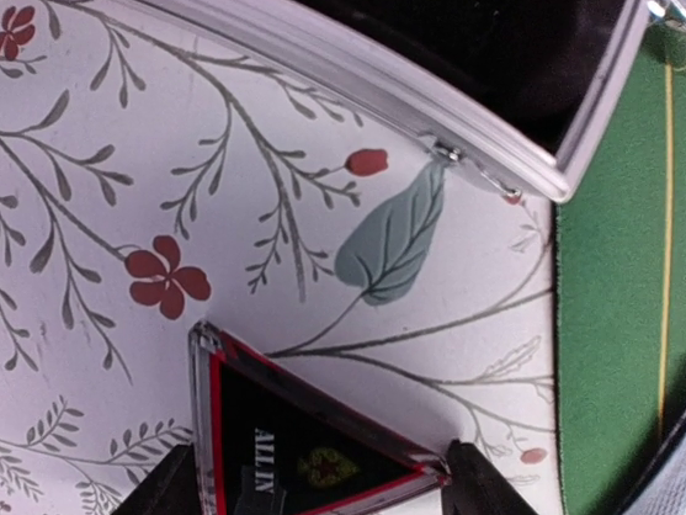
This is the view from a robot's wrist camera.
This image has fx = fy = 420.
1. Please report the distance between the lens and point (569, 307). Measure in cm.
Approximately 8.6 centimeters.
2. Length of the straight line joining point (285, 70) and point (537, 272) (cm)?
Approximately 6.8 centimeters.
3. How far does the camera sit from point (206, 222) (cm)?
Approximately 8.3 centimeters.
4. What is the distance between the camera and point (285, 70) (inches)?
Approximately 3.0 inches.
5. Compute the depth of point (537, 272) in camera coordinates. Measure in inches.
Approximately 3.4 inches.
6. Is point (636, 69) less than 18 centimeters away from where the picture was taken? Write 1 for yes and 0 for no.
1
